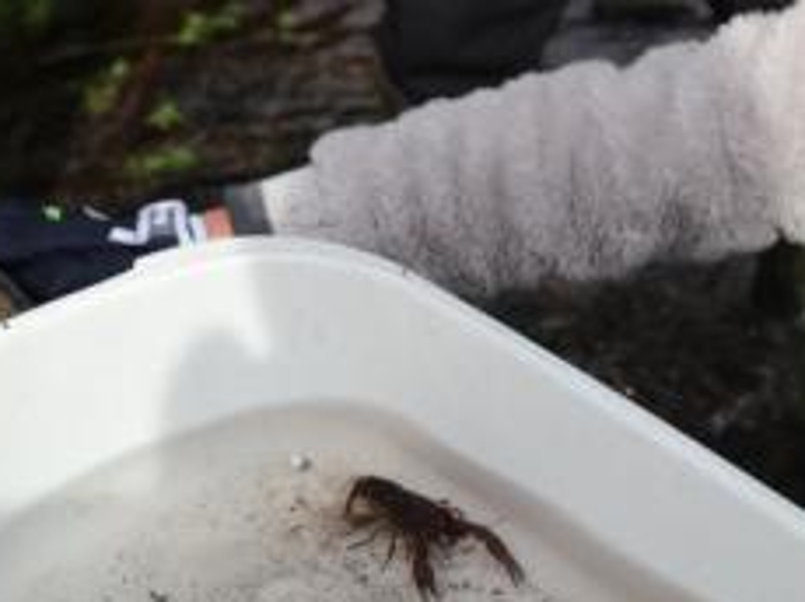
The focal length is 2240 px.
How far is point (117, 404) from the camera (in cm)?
79.0
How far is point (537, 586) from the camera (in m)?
0.762
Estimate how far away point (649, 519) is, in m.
0.720
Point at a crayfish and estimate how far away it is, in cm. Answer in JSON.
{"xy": [421, 526], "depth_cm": 76.8}
